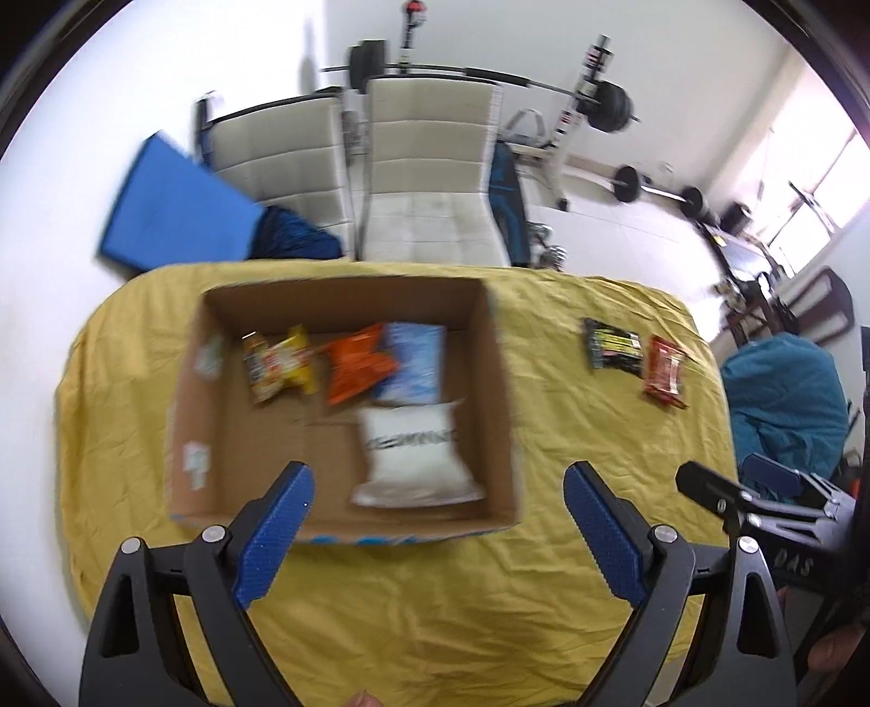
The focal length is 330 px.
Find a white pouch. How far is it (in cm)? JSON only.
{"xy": [412, 457], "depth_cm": 30.9}
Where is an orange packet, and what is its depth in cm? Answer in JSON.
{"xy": [356, 364], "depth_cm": 34.8}
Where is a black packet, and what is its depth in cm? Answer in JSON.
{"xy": [611, 343], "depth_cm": 44.6}
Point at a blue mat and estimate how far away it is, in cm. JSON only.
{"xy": [168, 223], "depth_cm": 46.6}
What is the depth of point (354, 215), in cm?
94.7
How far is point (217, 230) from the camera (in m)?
0.611
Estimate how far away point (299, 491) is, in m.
0.104
